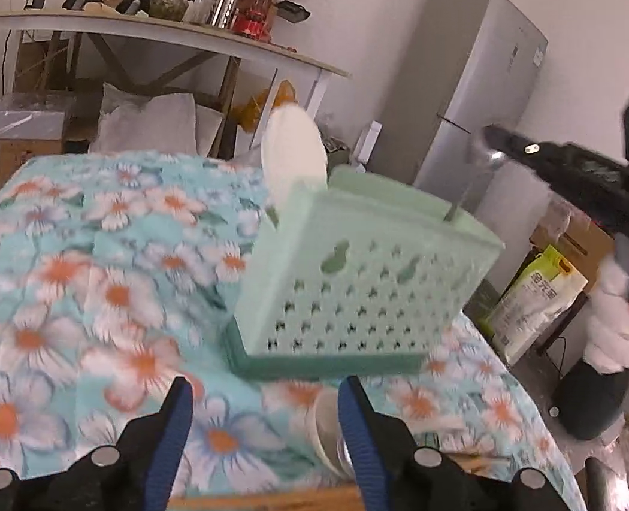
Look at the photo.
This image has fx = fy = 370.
The spot at column 532, row 347 is at a depth of 66 inches.
Out of the small white ceramic spoon near column 320, row 428 and the mint-green perforated utensil basket near column 356, row 278, closest to the camera is the small white ceramic spoon.
From where the picture was taken, the flowered tablecloth near column 33, row 314 is about 7 inches away.
The z-distance from the camera to the spot at column 185, row 264 is 12 inches.
The estimated depth of the spot at column 511, row 55 from the camera is 67 inches.
The spot at column 106, row 134 has a depth from the camera of 43 inches.
The camera depth at the spot at column 419, row 242 is 9 inches.
